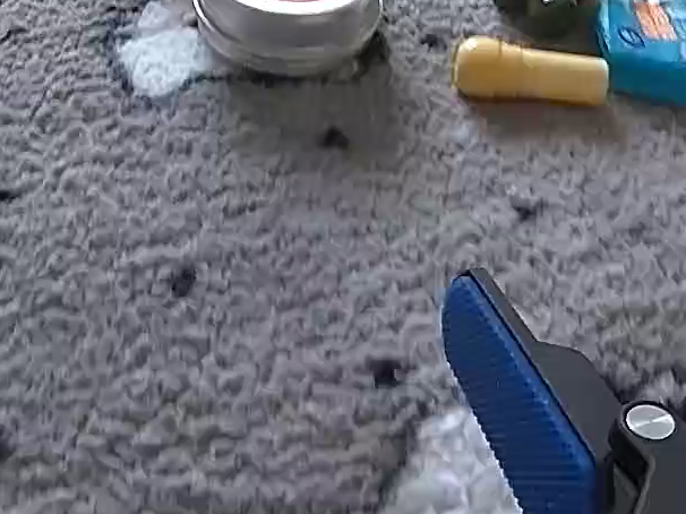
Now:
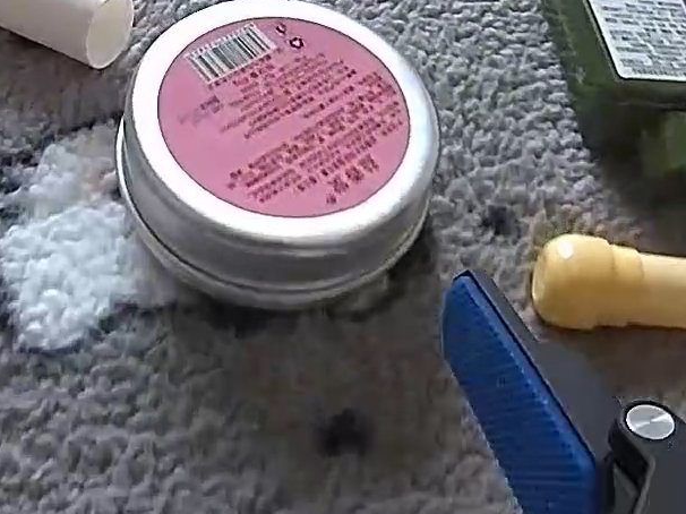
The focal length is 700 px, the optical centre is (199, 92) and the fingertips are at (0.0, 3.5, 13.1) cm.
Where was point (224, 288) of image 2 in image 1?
[260, 60]
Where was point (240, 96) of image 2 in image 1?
out of view
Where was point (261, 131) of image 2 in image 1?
out of view
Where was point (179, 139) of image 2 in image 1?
out of view
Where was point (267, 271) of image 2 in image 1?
[285, 38]
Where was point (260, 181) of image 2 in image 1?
out of view
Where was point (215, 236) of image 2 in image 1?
[253, 14]
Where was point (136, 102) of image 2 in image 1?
out of view
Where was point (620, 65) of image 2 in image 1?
out of view
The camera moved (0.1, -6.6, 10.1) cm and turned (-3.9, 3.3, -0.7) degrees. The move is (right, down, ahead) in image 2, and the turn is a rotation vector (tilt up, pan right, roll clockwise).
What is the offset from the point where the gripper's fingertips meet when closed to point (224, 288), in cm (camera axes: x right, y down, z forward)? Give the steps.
In image 1: (260, 60)
Lens distortion: small
Corrected for the turn = (260, 60) rotated by (3.9, -3.3, 0.7) degrees = (220, 13)
Disparity in y = 13 - 288 = -275 px
Pixels from centre = 13 - 92 = -79 px
Depth = (focal length * move down - pixels from centre * move ahead) / disparity = (700 * (-6.6) - (-79) * 10.1) / (-275) = (-4620 - (-797.9)) / (-275) = -3822.1 / (-275) = 13.9 cm
Right of the camera = (x - centre x) * depth / focal length = (224 - 199) * 13.9 / 700 = 0.5 cm
Down from the camera = (y - centre y) * depth / focal length = (288 - 92) * 13.9 / 700 = 3.9 cm
Offset = (right, down, depth) - fingertips = (0.5, 3.9, 13.9) - (0.0, 3.5, 13.1) = (0.5, 0.4, 0.8) cm
Between the fingers? maybe
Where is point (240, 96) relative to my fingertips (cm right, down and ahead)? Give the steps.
In image 1: out of view, so can't triangulate
Depth by eye ≈ 14.2 cm
Right of the camera = (x - centre x) * depth / focal length = (240 - 199) * 14.2 / 700 = 0.8 cm
Down from the camera = (y - centre y) * depth / focal length = (96 - 92) * 14.2 / 700 = 0.1 cm
Offset = (right, down, depth) - fingertips = (0.8, 0.1, 14.2) - (0.0, 3.5, 13.1) = (0.8, -3.4, 1.1) cm
Between the fingers? no
